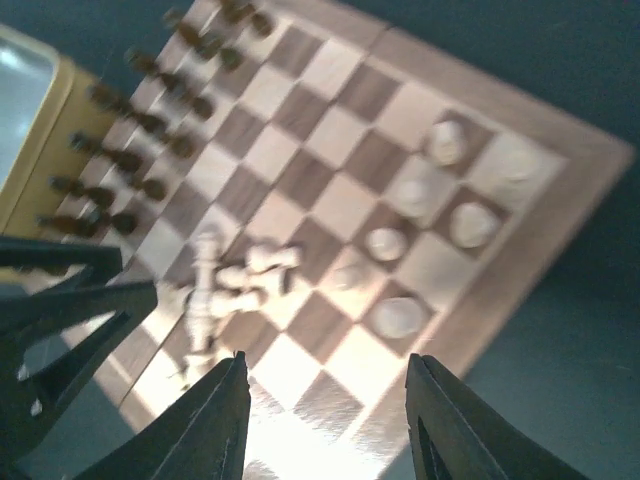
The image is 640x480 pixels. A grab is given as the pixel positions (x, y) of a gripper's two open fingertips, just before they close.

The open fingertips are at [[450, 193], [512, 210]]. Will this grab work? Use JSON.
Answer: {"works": false, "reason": "blocked"}

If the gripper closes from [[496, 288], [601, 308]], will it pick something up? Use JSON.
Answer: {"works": false, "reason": "misses"}

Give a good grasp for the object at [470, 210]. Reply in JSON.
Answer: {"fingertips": [[434, 222], [510, 239]]}

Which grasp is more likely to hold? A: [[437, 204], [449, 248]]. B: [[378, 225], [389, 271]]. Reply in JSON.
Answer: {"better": "B", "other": "misses"}

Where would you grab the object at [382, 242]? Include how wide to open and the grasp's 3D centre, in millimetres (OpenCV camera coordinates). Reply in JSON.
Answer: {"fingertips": [[380, 226], [395, 268]], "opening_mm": 23, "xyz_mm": [37, 3, 202]}

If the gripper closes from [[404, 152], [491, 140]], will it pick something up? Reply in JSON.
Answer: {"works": true}

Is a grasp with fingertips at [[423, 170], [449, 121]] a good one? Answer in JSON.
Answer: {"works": true}

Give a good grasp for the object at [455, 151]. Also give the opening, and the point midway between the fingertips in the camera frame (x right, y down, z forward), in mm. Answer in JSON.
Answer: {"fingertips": [[433, 180], [458, 119]], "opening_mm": 34, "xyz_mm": [66, -47, 199]}

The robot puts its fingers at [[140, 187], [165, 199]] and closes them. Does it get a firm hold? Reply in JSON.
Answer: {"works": true}

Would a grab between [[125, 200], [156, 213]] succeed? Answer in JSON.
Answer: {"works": false, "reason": "slips"}

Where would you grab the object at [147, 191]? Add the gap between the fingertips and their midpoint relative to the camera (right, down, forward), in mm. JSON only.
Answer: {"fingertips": [[137, 171], [175, 205]], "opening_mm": 43, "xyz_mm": [-106, -35, 257]}

